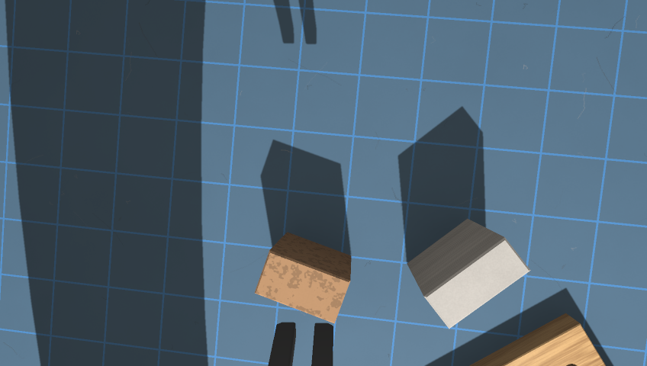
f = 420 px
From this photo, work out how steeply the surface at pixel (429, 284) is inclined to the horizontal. 90 deg
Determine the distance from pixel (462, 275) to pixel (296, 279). 7.2 cm
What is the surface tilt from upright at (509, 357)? 1 deg
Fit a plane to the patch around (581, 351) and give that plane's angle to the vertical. 90 deg
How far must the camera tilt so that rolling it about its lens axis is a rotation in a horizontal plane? 5 deg
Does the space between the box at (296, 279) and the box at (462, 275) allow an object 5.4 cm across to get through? no
